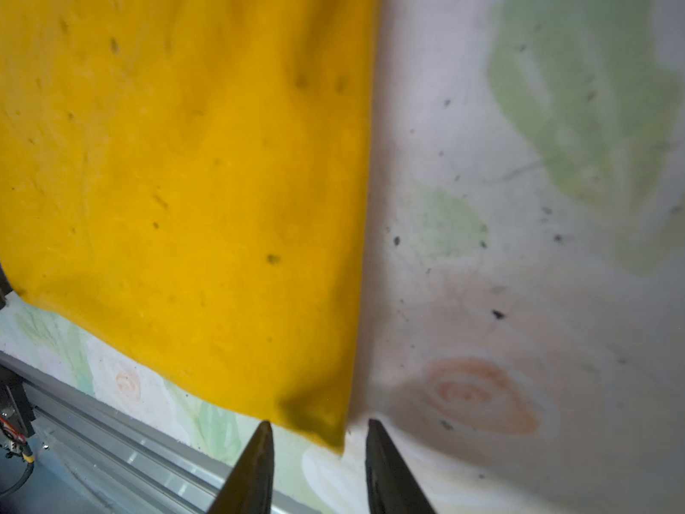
**Question:** Which one is less deep in the scene, the surface at <341, 138> or the surface at <121, 272>?
A: the surface at <341, 138>
B: the surface at <121, 272>
**Answer:** A

**Question:** I need the actual distance from the surface at <451, 221> to the surface at <229, 43>, not the on-screen one.
A: 7.2 cm
B: 12.5 cm
**Answer:** A

**Question:** distance from camera to the surface at <442, 376>?
A: 14.6 cm
B: 9.0 cm
**Answer:** B

**Question:** Compute the depth of the surface at <229, 43> in camera coordinates.
A: 7.4 cm
B: 3.5 cm
C: 1.7 cm
D: 0.8 cm
**Answer:** A

**Question:** What's the depth of the surface at <570, 64> in this frame?
A: 6.4 cm
B: 3.1 cm
**Answer:** A

**Question:** What distance is there between the surface at <442, 376> and the surface at <628, 431>?
A: 7.4 cm
B: 12.7 cm
C: 4.3 cm
D: 21.8 cm
**Answer:** C

